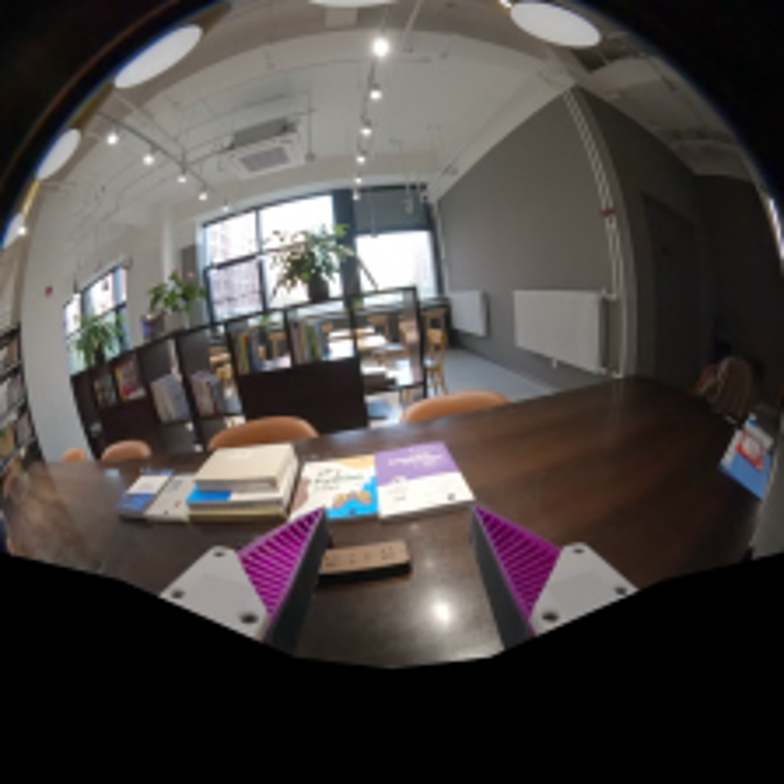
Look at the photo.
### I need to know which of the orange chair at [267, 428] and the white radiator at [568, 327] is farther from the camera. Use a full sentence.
Ranking the orange chair at [267, 428] and the white radiator at [568, 327] by depth, the farther comes out as the white radiator.

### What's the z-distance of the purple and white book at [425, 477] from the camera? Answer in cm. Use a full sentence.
Relative to the camera, the purple and white book at [425, 477] sits at a depth of 67.4 centimeters.

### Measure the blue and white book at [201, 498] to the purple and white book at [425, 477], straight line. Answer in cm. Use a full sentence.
The direct distance between the blue and white book at [201, 498] and the purple and white book at [425, 477] works out to 54.1 centimeters.

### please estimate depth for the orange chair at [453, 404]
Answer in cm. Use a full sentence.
The depth of the orange chair at [453, 404] is 108.1 centimeters.

